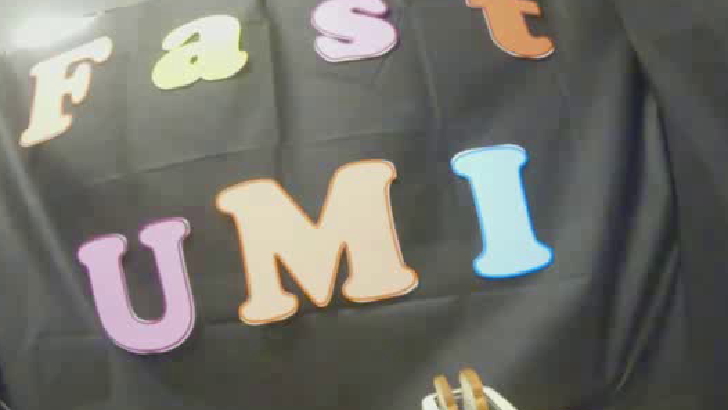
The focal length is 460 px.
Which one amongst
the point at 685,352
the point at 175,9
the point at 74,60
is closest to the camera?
the point at 685,352

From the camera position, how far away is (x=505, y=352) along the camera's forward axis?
0.821 metres

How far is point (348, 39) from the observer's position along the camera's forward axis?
1.020 meters

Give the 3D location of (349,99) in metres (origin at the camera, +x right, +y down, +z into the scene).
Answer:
(-0.031, -0.273, 0.972)

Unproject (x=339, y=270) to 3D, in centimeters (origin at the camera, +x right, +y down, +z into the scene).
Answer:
(-4.8, 14.8, 87.7)

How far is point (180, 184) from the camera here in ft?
2.876

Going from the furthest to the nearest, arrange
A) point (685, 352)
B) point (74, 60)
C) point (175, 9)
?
1. point (175, 9)
2. point (74, 60)
3. point (685, 352)

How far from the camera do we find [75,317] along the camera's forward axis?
0.769m

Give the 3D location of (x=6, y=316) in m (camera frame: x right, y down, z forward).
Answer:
(-0.771, 0.204, 0.698)

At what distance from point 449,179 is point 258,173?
395 millimetres

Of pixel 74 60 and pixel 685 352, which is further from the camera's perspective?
pixel 74 60

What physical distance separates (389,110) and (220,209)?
433mm

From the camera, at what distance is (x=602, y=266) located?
34.00 inches

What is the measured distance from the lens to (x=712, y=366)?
0.725m

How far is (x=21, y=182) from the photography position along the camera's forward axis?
0.795 metres

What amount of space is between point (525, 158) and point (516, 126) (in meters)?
0.092

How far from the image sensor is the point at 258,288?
84.9 cm

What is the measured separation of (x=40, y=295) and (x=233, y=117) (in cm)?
60.1

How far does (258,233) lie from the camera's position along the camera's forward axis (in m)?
0.874

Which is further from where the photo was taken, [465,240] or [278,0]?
[278,0]

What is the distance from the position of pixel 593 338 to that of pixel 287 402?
26.45 inches

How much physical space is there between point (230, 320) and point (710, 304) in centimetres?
107.4
